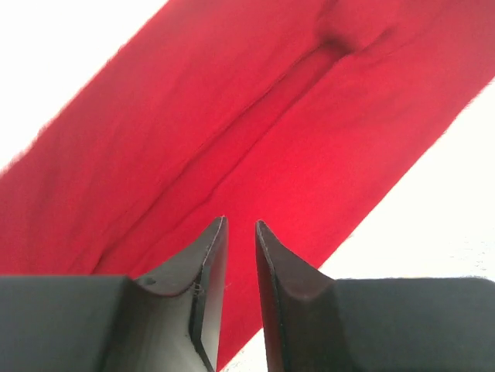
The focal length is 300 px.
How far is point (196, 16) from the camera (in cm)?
24.8
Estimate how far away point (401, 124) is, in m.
0.271
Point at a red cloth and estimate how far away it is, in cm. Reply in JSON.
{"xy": [282, 112], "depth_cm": 25.9}
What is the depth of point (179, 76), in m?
0.249
